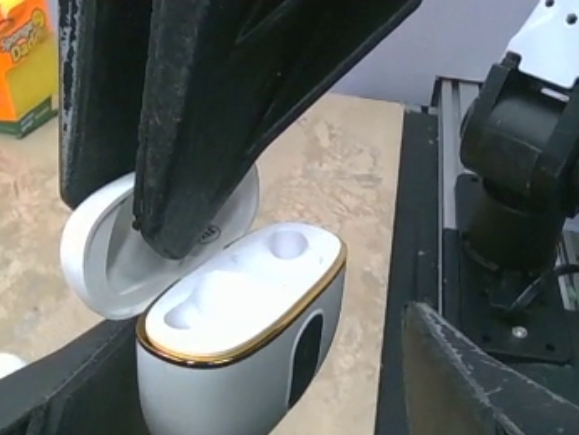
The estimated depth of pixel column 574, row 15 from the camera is 37 cm.
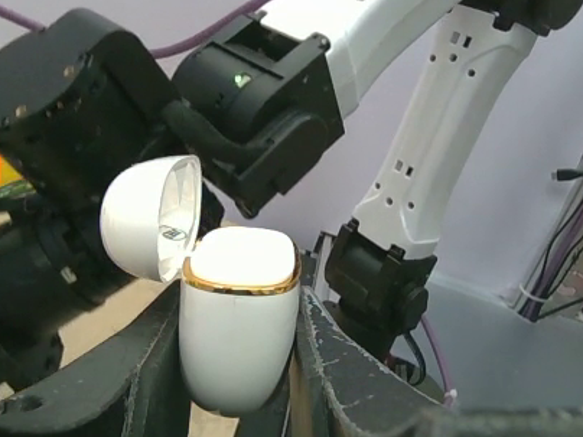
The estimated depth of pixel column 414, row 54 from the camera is 71 cm.
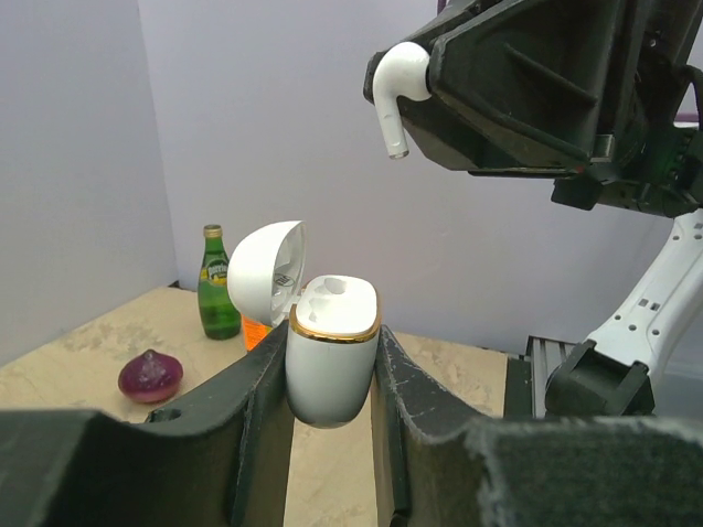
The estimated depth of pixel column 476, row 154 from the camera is 17 cm.
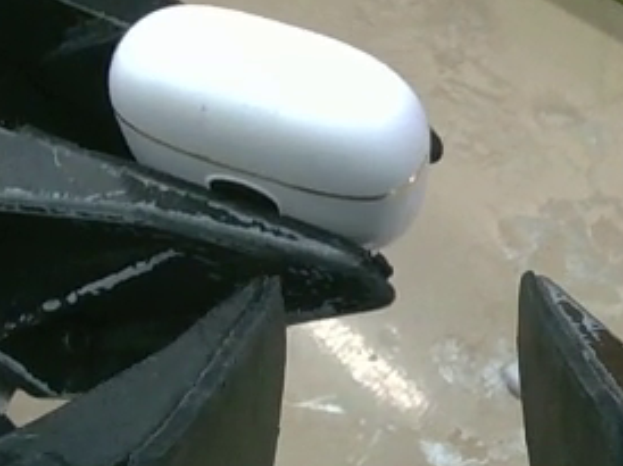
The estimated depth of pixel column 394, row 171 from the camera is 14 cm.
